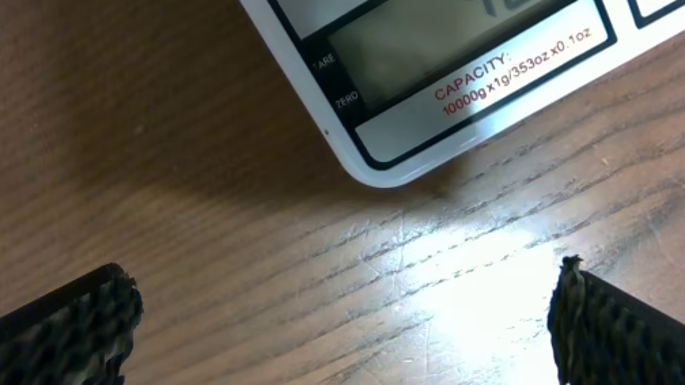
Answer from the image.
Projected onto the approach axis, the distance from the fingertips to the display at pixel [455, 25] comes to 3 cm.
To center the display at pixel [455, 25] on the tool axis, the gripper moves 3 cm right and 5 cm up.
